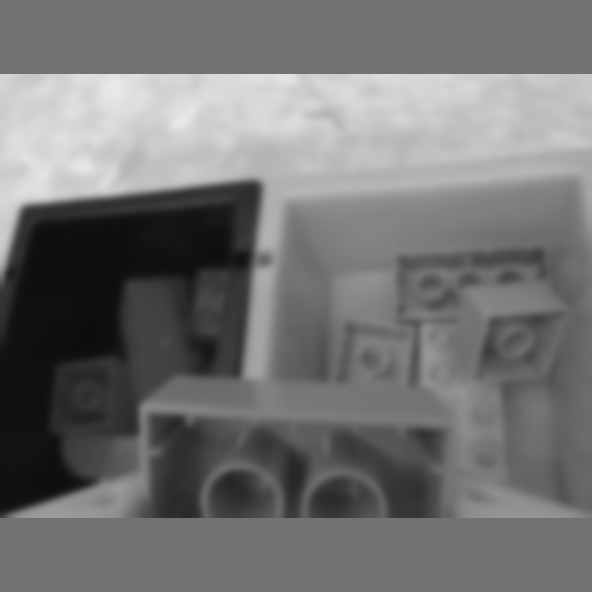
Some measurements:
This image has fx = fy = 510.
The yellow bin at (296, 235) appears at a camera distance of 20.6 centimetres.
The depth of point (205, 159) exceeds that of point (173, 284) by 8.3 centimetres.
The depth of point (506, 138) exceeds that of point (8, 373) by 4.9 centimetres.
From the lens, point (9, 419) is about 21.3 centimetres away.
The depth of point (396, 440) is 8.5 centimetres.
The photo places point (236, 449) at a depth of 8.2 centimetres.
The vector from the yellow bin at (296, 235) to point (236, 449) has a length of 13.3 centimetres.
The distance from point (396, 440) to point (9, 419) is 19.1 centimetres.
